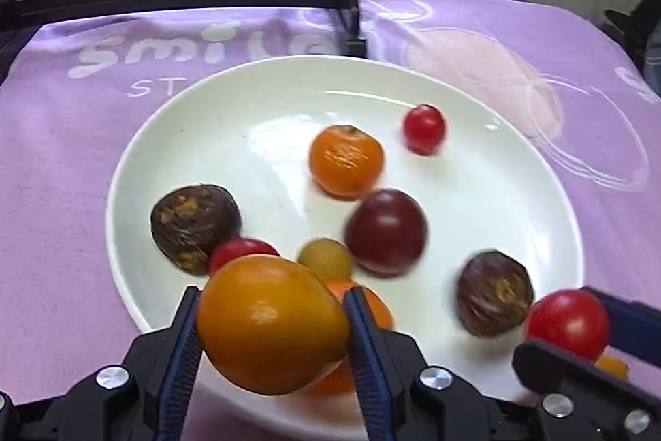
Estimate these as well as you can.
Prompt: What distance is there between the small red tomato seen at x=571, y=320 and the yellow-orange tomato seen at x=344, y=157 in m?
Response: 0.143 m.

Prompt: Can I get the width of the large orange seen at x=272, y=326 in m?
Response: 0.034 m.

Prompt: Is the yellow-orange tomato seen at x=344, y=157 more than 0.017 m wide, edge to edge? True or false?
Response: True.

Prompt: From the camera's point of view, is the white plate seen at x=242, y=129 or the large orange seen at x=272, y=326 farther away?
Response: The white plate.

